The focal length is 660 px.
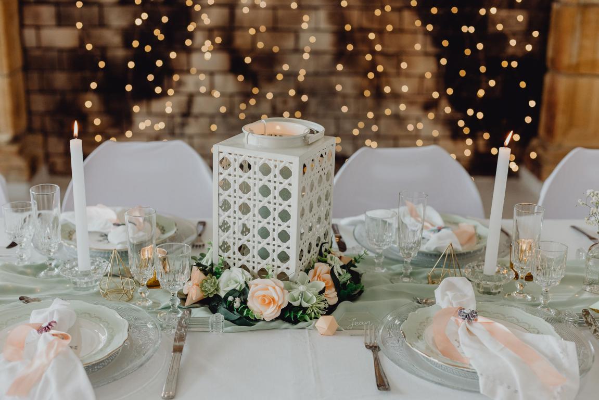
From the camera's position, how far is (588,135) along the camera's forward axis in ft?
13.1

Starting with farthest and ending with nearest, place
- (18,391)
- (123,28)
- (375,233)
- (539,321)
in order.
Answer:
(123,28) > (375,233) > (539,321) > (18,391)

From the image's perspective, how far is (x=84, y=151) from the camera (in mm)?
4070

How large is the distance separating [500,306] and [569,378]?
299 millimetres

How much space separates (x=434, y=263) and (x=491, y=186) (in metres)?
2.73

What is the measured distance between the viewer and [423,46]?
4012 millimetres

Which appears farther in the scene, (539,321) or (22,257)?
(22,257)

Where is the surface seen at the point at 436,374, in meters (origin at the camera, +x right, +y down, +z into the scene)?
(0.24, 0.31, 1.18)

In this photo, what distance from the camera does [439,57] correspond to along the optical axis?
4035mm

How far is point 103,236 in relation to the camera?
5.69 feet

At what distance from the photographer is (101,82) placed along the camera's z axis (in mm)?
4008

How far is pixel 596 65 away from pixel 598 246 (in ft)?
8.65

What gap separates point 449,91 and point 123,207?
2.69m

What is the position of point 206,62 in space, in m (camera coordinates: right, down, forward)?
(-0.56, -0.83, 3.98)

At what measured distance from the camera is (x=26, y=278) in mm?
1521

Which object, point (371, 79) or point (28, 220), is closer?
point (28, 220)

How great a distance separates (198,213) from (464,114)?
2372 mm

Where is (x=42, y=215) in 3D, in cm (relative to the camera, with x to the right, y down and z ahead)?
(-59, 4, 153)

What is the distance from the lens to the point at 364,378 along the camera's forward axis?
1177 millimetres

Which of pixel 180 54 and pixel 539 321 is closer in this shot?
pixel 539 321

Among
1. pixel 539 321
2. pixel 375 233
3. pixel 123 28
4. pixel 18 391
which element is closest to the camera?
pixel 18 391

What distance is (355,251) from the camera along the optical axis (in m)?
1.75

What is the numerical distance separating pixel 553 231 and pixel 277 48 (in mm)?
2470
